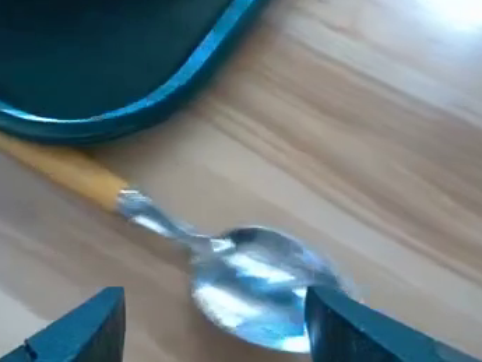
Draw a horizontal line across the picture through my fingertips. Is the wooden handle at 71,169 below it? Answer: No.
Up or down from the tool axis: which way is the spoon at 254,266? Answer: In the gripper's own frame, pointing straight at the spoon at 254,266 requires the gripper to move down.
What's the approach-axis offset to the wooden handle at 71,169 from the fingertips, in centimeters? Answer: Along the gripper's pointing direction, the wooden handle at 71,169 lies ahead of the fingertips by 9.6 cm.
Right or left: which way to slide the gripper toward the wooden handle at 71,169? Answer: Horizontally, the wooden handle at 71,169 is offset from the gripper to the left.
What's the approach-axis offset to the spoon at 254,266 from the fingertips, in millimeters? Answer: The fingertips would come level with the spoon at 254,266 after a forward move of 65 mm.
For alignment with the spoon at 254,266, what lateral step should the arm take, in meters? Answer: The TCP must translate sideways to align with the spoon at 254,266, by 0.019 m right.
